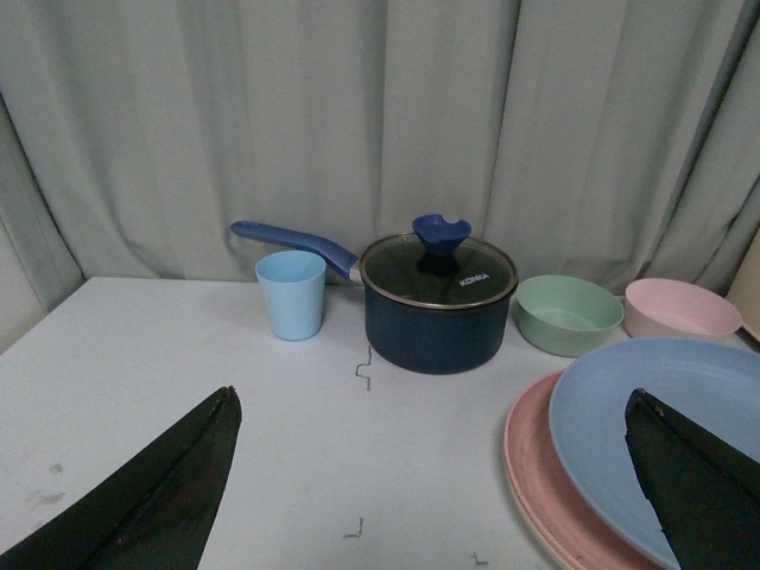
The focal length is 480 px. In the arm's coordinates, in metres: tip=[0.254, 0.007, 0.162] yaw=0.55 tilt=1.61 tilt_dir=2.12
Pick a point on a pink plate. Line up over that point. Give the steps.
Pink plate: at (576, 537)
Going straight down, the gripper lands: below the image
Offset right in the image ≈ 0.141 m
Offset up in the image ≈ 0.136 m
Image right, in the arm's axes = (cos(yaw), sin(yaw)) = (cos(0.55), sin(0.55)) = (0.853, 0.523)
Image up, in the arm's axes = (-sin(yaw), cos(yaw)) = (-0.523, 0.853)
Move = offset right × image right + offset up × image up = 0.141 × (0.853, 0.523) + 0.136 × (-0.523, 0.853) = (0.049, 0.190) m
Target = tip + move = (0.254, 0.007) + (0.049, 0.190) = (0.303, 0.197) m
Distance to move = √(0.049² + 0.190²) = 0.196 m
Lined up before the move (within 0.02 m)? 0.196 ≥ 0.02, so no
